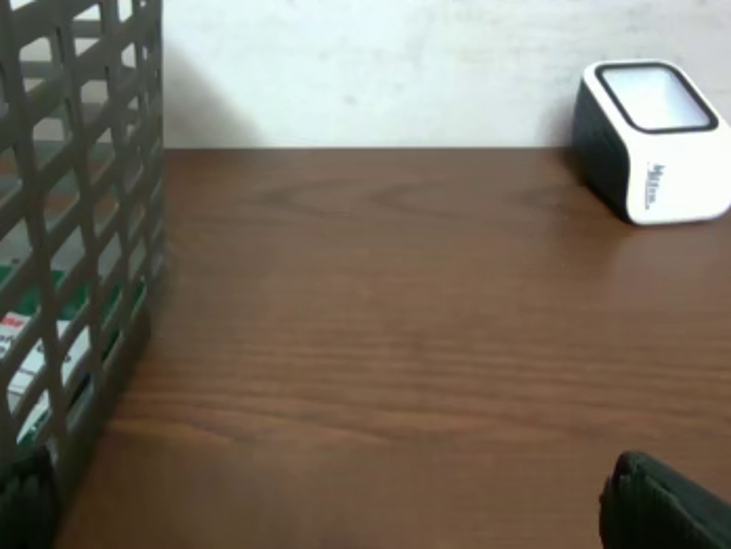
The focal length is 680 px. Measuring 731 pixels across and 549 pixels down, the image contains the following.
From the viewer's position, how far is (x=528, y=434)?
1.091 ft

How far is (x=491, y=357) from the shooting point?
1.242 ft

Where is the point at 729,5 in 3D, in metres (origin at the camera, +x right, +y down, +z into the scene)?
(0.300, -0.223, 0.568)

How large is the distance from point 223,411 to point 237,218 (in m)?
0.197

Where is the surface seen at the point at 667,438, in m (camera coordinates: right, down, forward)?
(0.142, 0.078, 0.333)

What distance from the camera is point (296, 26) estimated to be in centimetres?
55.0

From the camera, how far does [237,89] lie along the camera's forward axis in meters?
0.576

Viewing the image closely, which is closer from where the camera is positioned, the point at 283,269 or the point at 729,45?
the point at 283,269

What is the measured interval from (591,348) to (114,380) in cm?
25.5

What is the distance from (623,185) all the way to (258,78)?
304 mm

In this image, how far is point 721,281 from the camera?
44.8 centimetres

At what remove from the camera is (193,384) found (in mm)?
352

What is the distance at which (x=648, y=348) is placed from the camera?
1.274 feet

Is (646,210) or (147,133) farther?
(646,210)

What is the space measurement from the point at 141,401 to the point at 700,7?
53.3 cm

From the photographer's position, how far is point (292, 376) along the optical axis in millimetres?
360

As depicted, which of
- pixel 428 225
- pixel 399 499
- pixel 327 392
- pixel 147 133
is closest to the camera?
pixel 399 499

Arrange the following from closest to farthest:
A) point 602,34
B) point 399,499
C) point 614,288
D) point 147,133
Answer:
point 399,499
point 147,133
point 614,288
point 602,34

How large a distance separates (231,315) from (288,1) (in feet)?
0.923

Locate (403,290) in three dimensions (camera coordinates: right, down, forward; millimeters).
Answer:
(23, 10, 430)

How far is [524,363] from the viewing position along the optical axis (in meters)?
0.374

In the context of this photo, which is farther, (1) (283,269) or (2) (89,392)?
(1) (283,269)

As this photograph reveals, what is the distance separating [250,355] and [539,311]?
0.173 m
